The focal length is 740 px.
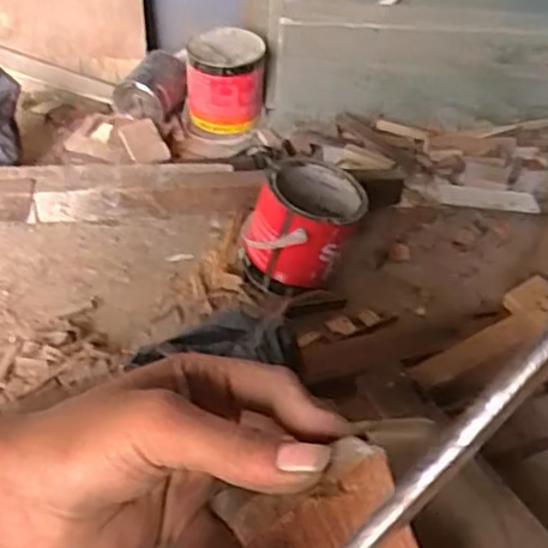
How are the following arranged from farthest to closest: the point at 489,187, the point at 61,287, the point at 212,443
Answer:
1. the point at 489,187
2. the point at 61,287
3. the point at 212,443

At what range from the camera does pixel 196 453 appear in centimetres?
26.5

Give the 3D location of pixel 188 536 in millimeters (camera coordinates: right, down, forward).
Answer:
(-34, 106, 309)

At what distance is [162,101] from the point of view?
1.438 m

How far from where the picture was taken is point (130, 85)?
1447mm

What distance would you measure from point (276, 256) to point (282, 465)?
0.806 metres

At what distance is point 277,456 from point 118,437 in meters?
0.056

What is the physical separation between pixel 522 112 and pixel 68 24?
0.935 meters

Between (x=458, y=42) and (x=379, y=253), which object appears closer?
(x=379, y=253)

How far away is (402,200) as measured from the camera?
1.279 metres

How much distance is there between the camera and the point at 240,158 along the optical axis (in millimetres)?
1341

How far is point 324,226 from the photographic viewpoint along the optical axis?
100.7 cm

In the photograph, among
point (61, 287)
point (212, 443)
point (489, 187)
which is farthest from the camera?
point (489, 187)

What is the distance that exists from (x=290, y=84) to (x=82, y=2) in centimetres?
44.1

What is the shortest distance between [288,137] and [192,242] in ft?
1.112

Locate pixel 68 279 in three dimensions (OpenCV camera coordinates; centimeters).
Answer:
(-31.1, 0.6, 113.6)

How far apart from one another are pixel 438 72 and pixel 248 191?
1.741 ft

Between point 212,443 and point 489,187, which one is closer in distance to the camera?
point 212,443

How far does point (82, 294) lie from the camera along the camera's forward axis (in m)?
1.116

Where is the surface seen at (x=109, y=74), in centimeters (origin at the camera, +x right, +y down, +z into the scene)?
(-33.3, -40.7, 148.7)

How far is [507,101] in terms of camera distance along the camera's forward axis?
1472 mm

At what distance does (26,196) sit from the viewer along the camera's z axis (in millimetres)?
1182
